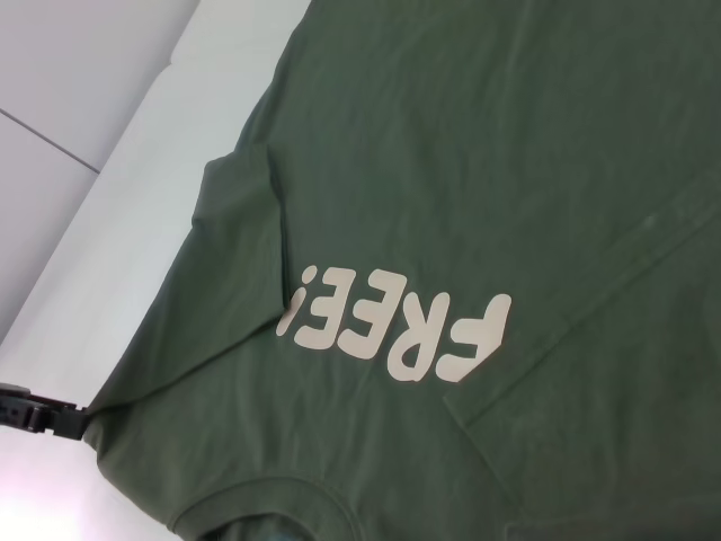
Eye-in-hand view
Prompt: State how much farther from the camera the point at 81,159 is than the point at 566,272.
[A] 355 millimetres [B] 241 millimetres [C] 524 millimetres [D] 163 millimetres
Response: C

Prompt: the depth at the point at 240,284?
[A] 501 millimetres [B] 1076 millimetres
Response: A

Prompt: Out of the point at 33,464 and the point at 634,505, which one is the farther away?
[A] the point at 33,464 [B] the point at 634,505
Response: A

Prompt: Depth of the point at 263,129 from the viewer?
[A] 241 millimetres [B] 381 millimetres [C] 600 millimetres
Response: C

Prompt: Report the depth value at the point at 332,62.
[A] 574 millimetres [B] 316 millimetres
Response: A

